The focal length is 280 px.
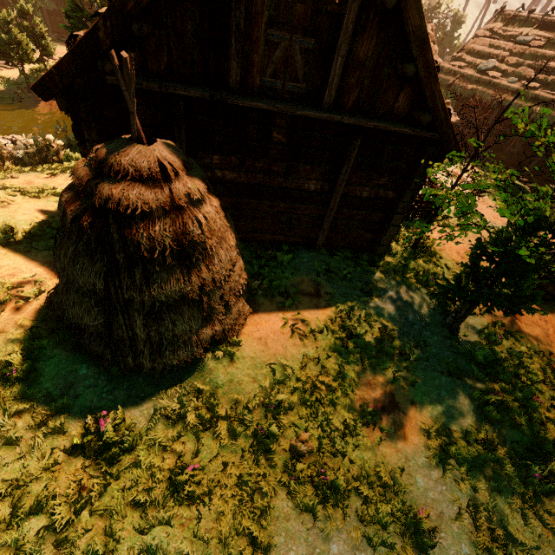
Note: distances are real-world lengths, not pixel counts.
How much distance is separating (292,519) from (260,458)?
0.89m

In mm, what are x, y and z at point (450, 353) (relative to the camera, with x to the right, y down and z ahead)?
(4386, 1924, 7035)

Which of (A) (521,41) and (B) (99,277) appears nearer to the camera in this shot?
(B) (99,277)

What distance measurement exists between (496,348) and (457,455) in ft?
11.5

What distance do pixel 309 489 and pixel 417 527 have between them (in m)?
1.66

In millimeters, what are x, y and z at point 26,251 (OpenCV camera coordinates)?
(-5255, -535, 5809)

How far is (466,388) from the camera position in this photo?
618 cm

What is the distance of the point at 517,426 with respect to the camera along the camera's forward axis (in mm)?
5641

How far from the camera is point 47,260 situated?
18.7 feet

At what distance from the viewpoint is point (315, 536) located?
3.94 meters

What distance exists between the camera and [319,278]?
775cm

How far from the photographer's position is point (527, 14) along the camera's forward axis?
1888 cm

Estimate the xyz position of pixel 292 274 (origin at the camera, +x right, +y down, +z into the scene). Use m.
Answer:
(0.41, -0.08, 7.48)

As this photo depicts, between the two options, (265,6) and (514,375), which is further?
(514,375)

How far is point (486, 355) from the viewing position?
6938mm

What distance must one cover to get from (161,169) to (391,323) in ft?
20.5

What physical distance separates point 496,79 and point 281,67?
21175 millimetres

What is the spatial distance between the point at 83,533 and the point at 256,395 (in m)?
2.70

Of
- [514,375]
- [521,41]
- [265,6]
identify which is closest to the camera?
[265,6]

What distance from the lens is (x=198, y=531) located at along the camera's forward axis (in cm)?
355

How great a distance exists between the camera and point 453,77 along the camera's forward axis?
66.3 ft

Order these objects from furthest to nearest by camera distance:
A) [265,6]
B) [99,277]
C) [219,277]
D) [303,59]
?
[303,59] > [265,6] > [219,277] > [99,277]

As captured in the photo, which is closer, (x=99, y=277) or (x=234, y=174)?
(x=99, y=277)
